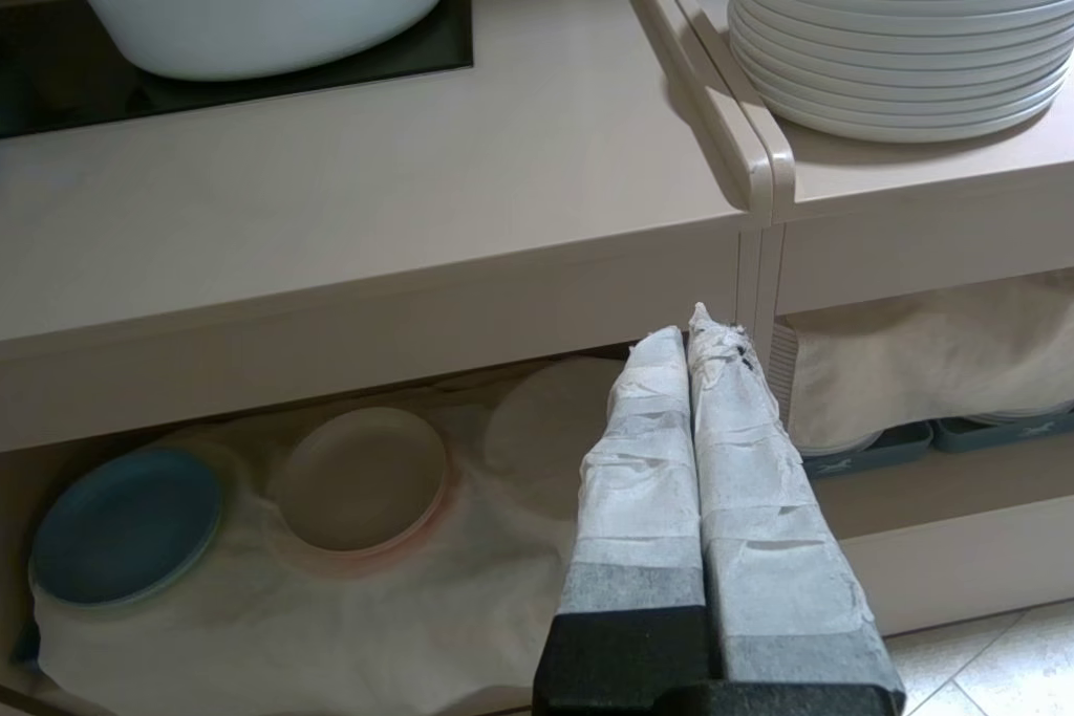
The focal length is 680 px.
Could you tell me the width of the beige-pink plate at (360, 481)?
19 cm
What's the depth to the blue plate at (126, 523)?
78 cm
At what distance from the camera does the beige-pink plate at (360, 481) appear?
80 cm
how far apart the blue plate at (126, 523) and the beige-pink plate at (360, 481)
27 cm
